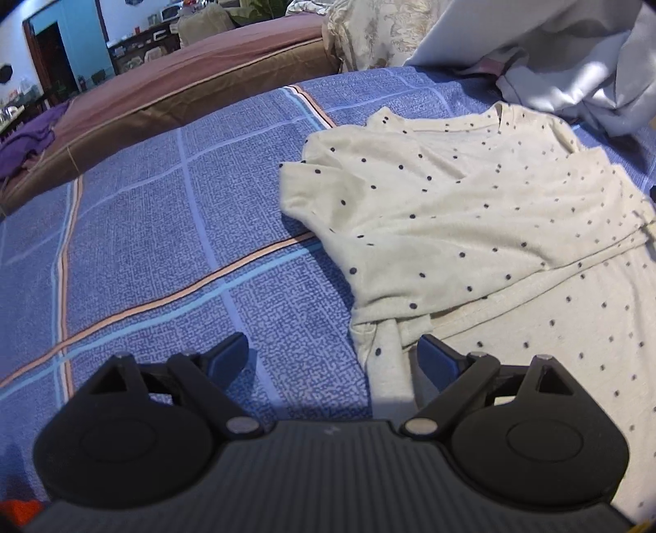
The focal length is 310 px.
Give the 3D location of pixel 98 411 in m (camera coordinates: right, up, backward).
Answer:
(-0.056, -0.036, -0.051)

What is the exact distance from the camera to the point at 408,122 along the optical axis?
30.5cm

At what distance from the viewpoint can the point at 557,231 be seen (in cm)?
20.2

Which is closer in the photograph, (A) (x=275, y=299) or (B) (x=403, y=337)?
(B) (x=403, y=337)

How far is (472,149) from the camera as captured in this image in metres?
0.28

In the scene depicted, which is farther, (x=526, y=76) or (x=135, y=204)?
(x=526, y=76)

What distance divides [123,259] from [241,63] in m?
0.70

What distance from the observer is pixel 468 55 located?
1.144ft

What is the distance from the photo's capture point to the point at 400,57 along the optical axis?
63.6 centimetres

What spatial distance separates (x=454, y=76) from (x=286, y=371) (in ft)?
1.55

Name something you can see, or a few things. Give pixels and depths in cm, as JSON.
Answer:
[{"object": "blue checked bedsheet", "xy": [164, 230], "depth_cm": 23.4}, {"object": "brown mattress", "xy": [185, 86], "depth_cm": 60.8}]

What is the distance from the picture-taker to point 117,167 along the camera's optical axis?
29.2cm

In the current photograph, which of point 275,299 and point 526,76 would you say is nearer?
point 275,299

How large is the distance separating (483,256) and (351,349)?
11.2 cm

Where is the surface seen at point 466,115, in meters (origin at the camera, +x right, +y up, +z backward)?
(0.165, 0.182, -0.314)

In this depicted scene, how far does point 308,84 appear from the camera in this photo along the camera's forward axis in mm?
360

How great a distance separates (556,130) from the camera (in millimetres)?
295

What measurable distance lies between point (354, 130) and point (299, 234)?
129 millimetres
